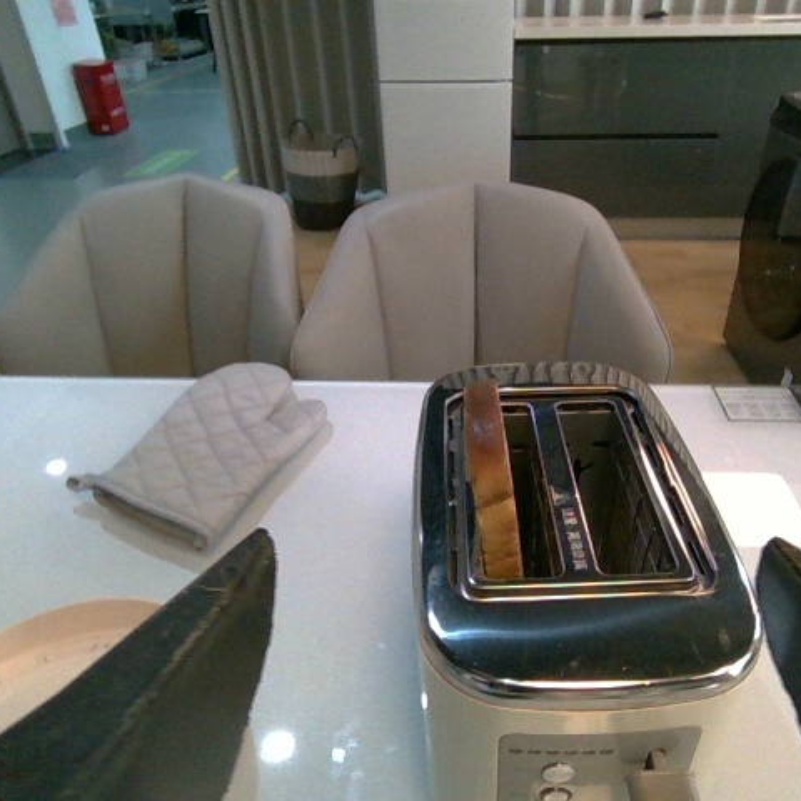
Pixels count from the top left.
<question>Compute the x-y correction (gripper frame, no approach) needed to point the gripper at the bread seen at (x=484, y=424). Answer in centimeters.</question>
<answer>Right 0.3 cm, down 10.6 cm</answer>
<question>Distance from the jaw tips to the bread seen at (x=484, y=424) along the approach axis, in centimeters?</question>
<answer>21.2 cm</answer>
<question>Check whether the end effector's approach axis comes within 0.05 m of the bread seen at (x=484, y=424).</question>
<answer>No</answer>
